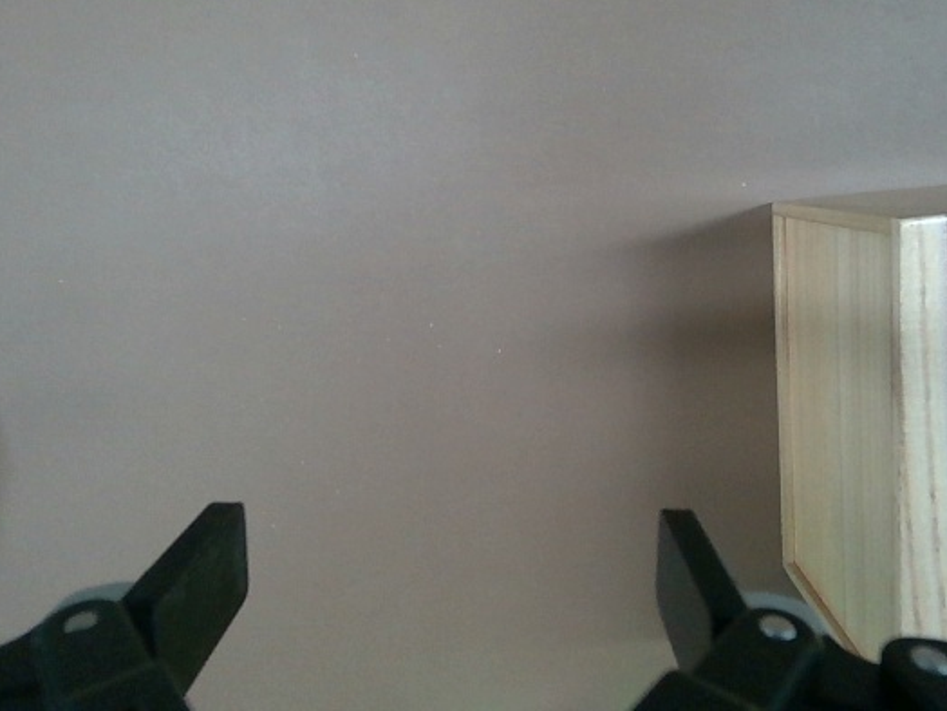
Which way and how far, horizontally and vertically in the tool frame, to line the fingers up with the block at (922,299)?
25.9cm right, then 3.2cm up

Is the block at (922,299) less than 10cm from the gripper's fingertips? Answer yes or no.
no

